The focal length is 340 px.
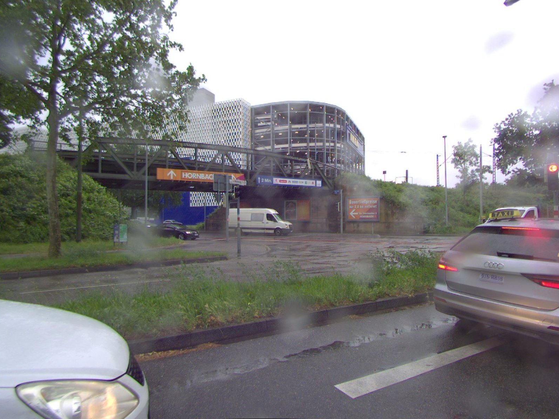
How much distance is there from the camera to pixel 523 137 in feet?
184

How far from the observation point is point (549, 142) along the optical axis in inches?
1973

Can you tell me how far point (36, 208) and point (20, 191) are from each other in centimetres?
209

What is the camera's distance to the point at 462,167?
48737mm

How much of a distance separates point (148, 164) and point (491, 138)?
54736mm

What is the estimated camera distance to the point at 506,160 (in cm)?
5538

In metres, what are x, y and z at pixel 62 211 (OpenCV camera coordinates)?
(-13.75, 0.12, 21.30)

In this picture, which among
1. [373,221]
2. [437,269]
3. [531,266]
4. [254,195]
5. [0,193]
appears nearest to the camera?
[531,266]

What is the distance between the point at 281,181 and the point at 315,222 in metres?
7.73

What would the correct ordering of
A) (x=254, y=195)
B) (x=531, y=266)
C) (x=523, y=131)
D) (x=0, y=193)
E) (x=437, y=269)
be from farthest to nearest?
(x=523, y=131) > (x=254, y=195) > (x=0, y=193) > (x=437, y=269) > (x=531, y=266)

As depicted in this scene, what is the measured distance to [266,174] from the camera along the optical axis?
37.9 metres

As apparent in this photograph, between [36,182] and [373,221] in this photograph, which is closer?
[36,182]

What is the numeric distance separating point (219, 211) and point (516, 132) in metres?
48.6

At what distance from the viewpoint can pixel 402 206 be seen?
3938 cm

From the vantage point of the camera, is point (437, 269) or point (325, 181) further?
point (325, 181)

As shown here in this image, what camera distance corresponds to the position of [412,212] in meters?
38.9

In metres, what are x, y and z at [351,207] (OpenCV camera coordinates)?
(8.52, -0.21, 41.32)

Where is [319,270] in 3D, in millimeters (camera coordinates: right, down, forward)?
(808, 1189, 7050)

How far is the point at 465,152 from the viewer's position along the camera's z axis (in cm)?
4743

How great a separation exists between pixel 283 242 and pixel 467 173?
3059cm

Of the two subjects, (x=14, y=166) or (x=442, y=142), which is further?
(x=442, y=142)

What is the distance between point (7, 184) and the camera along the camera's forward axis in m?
22.2

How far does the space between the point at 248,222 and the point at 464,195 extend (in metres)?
33.6
